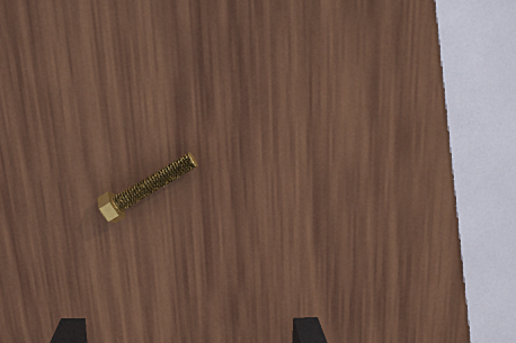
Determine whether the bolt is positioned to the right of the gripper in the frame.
no

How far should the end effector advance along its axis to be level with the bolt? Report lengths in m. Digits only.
0.068

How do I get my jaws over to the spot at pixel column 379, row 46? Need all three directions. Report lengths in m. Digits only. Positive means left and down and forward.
-0.058, -0.058, +0.073

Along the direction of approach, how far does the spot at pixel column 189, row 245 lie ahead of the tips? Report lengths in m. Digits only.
0.075

